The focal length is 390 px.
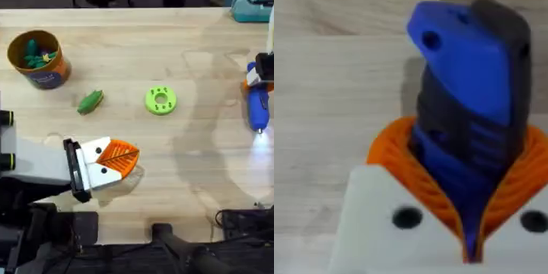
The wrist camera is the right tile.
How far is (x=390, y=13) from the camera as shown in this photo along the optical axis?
0.636ft

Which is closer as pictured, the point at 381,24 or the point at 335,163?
the point at 381,24

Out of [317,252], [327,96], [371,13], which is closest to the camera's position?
[371,13]

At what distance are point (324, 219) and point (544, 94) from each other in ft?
0.544

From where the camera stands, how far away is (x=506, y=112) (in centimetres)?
15.6

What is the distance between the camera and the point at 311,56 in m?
0.211

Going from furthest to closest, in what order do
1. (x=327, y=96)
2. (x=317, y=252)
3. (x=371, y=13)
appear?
(x=317, y=252) → (x=327, y=96) → (x=371, y=13)

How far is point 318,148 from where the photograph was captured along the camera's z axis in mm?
243

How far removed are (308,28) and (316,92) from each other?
0.036 metres

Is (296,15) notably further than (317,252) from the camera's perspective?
No

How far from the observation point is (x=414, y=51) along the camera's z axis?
0.204m

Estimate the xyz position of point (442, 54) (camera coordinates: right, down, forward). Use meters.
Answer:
(0.013, -0.033, 0.155)

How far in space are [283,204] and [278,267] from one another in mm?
62

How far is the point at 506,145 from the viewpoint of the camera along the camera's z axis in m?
0.162

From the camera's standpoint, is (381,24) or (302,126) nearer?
(381,24)

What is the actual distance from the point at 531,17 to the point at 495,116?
0.214 feet

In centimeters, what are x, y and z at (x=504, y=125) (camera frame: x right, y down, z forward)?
(3.9, -0.5, 15.9)

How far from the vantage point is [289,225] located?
27.9cm

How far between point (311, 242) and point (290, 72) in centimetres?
12.9

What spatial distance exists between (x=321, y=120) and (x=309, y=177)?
0.142 feet

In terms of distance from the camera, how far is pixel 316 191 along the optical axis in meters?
0.261

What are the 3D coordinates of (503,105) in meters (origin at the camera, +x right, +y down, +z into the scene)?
(0.038, -0.013, 0.154)

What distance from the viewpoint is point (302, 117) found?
0.762 feet
